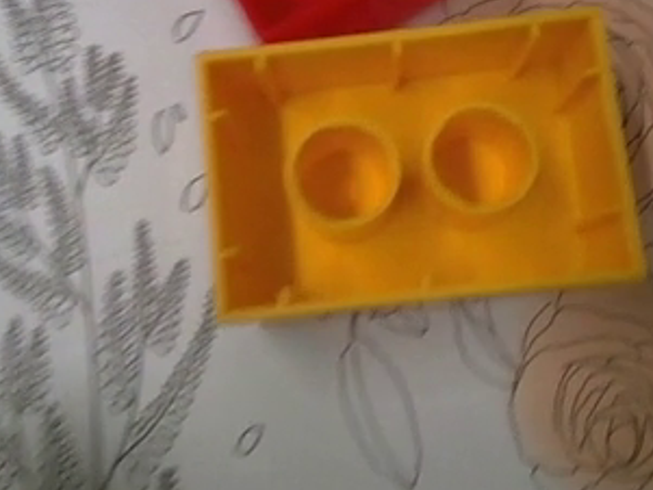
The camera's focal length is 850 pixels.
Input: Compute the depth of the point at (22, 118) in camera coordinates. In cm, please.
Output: 12.2 cm
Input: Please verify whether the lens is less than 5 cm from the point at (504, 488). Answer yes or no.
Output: no
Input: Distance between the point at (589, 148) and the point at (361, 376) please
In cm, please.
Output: 4.2 cm
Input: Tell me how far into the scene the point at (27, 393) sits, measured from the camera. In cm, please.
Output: 11.9 cm
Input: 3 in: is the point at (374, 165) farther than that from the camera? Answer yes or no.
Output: yes
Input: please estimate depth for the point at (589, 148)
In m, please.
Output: 0.102 m
